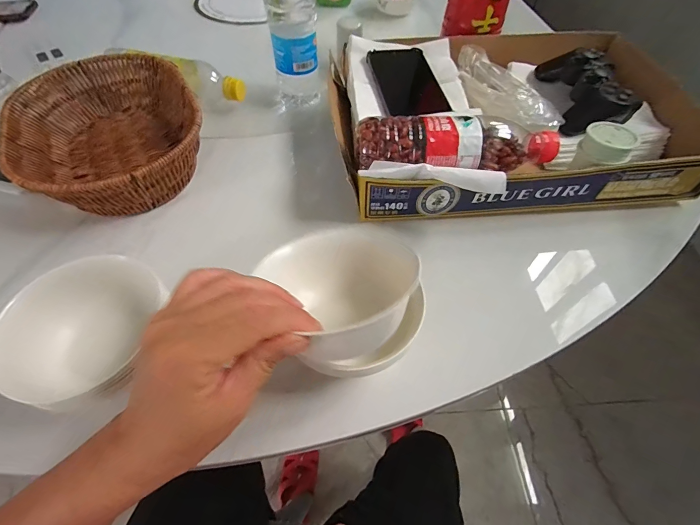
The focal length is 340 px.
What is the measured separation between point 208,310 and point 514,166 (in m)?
0.33

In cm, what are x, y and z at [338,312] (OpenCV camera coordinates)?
(-0.8, 3.7, 25.1)

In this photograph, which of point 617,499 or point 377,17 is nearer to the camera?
point 377,17

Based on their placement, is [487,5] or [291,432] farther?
[487,5]

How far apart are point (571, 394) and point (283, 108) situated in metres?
1.10

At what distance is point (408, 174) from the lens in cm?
33.1

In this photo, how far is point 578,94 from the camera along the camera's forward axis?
1.444 ft

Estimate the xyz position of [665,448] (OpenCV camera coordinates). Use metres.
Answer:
(0.805, 0.474, 0.873)

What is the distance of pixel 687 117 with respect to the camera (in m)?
0.41

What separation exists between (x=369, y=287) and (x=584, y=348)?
124.0 cm

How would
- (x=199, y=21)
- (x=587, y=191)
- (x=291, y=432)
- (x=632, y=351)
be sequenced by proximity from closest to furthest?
(x=291, y=432) < (x=587, y=191) < (x=199, y=21) < (x=632, y=351)

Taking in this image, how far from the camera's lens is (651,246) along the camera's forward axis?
38.4 cm

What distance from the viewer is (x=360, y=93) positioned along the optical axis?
415mm

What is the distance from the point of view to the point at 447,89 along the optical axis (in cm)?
43.4

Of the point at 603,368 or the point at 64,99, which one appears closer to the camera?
the point at 64,99

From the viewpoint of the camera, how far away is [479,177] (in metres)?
0.32

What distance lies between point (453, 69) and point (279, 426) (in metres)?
0.47

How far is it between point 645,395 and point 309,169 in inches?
44.25

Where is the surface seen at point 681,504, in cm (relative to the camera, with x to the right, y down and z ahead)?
(77.6, 56.8, 80.1)

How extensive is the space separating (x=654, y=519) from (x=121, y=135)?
1.37m

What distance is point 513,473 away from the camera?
898 mm

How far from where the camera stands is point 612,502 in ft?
2.86

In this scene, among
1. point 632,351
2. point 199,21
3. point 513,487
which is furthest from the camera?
point 632,351
